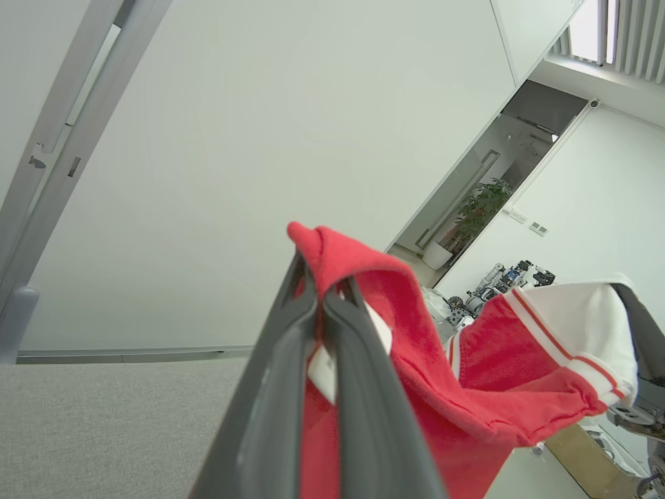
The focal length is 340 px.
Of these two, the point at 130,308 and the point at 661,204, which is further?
the point at 661,204

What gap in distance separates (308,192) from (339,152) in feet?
0.39

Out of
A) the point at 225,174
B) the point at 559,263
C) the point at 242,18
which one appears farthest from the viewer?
the point at 559,263

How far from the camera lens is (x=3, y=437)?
26.6cm

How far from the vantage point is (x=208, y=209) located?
681 mm

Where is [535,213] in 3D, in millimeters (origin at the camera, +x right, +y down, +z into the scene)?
(2275, -411, 3911)

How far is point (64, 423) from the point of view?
1.016 ft

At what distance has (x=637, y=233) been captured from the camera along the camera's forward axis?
10.679ft

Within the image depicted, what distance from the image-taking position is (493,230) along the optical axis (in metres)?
4.10

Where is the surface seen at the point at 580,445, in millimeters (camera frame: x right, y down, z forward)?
(1604, 1270, 2258)

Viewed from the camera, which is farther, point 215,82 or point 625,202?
point 625,202

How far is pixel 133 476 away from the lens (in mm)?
310

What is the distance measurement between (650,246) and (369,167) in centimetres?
344.9

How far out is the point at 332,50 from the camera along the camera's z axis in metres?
0.64

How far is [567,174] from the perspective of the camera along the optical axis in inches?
150.41

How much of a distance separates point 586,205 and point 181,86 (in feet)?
14.01

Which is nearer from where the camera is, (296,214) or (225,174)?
(225,174)

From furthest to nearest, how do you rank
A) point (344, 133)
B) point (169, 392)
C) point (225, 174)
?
point (344, 133), point (225, 174), point (169, 392)

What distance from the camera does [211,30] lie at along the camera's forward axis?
0.49 metres

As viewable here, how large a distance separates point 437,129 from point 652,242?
10.578ft

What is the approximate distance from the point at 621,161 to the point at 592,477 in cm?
297.7

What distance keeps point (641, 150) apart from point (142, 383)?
4657 millimetres

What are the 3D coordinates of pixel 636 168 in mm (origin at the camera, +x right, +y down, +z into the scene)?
(3017, -810, 3436)
